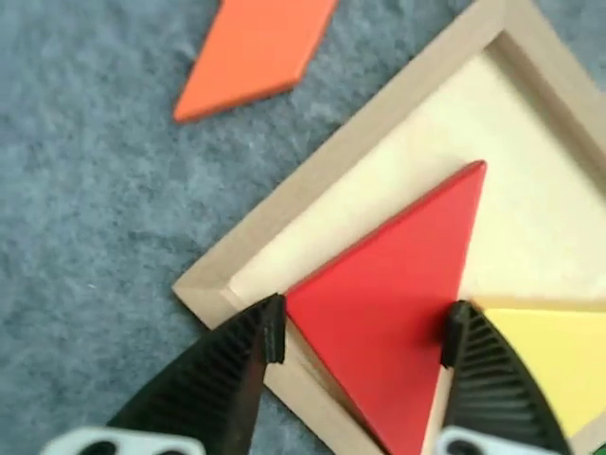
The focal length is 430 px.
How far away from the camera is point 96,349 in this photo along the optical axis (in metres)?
0.125

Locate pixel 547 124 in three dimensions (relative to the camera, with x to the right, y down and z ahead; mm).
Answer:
(65, -29, 119)

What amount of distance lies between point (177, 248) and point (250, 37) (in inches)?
2.40

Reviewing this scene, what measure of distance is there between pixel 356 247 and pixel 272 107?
0.046m

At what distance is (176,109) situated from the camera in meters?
0.110

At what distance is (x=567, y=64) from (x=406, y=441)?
0.114 m

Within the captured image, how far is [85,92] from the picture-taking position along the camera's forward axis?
4.59 inches

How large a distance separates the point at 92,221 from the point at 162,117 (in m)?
0.036

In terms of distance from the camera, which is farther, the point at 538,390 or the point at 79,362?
the point at 79,362

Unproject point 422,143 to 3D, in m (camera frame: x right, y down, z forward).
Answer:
(0.030, -0.024, 0.119)

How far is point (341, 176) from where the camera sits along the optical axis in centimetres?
11.9

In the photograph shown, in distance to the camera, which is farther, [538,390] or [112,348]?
[112,348]

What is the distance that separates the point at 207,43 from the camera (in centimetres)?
10.7

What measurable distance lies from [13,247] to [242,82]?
8.0 centimetres

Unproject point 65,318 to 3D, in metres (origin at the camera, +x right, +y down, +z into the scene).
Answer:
(-0.071, 0.026, 0.123)

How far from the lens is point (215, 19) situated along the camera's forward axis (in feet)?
0.377

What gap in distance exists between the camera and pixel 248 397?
92 millimetres

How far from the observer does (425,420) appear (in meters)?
0.129

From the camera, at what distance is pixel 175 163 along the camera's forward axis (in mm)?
120
